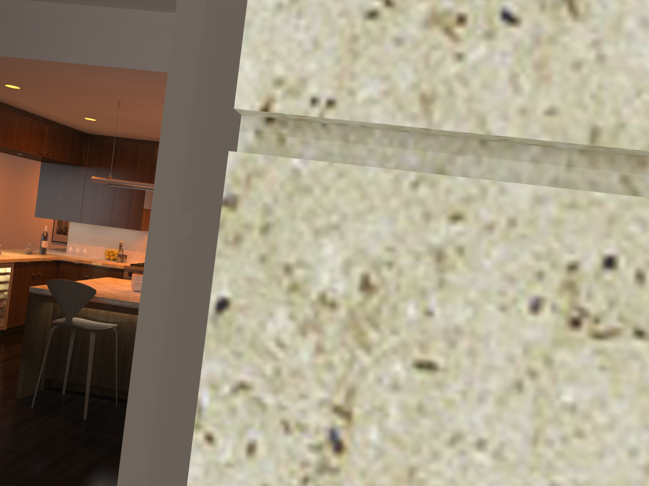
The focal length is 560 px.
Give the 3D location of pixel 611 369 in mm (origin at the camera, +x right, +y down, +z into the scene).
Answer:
(119, 52, 232)

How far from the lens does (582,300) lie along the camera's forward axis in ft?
0.77

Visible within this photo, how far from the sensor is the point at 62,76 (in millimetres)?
4349

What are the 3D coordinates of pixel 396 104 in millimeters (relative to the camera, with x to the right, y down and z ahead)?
(31, -60, 243)

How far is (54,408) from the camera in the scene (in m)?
4.43

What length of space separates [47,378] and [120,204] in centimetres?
323

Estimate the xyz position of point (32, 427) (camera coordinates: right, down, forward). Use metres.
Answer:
(-2.08, 1.32, 4.01)

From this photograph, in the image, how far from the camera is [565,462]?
0.23m

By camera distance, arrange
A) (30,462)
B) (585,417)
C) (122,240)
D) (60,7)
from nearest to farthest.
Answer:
1. (585,417)
2. (30,462)
3. (60,7)
4. (122,240)

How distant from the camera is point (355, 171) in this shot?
245mm

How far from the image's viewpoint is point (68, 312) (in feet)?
14.1

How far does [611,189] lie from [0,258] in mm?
7066

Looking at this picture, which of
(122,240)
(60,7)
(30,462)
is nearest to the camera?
(30,462)

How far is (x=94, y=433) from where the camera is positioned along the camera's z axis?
13.3 ft

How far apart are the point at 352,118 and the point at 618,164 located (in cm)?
12

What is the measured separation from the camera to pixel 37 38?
3.93 m

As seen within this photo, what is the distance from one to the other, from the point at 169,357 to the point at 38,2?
175 inches

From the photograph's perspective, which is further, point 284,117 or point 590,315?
point 284,117

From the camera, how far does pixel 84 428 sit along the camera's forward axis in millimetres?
4115

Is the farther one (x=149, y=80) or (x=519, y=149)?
(x=149, y=80)

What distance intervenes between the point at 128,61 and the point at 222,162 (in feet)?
12.9

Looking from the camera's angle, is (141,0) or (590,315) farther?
(141,0)

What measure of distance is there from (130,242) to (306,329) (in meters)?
8.08
